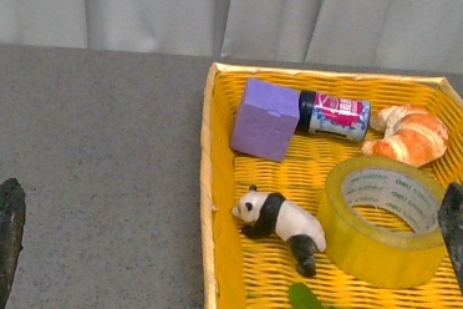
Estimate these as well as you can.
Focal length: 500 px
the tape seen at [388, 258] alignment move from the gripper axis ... 16 centimetres to the right, then 23 centimetres down
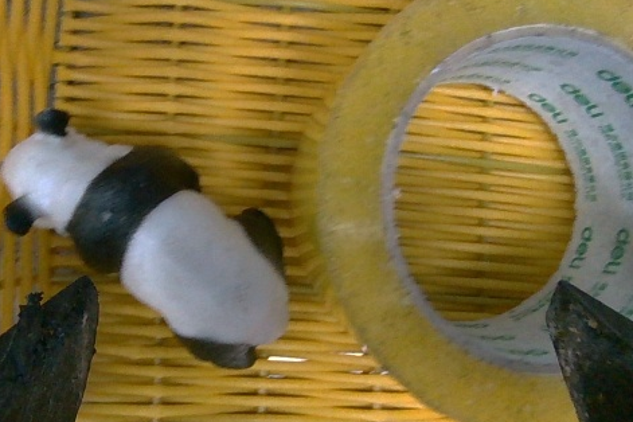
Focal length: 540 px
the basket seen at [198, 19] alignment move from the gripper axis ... 3 centimetres to the left, then 3 centimetres up
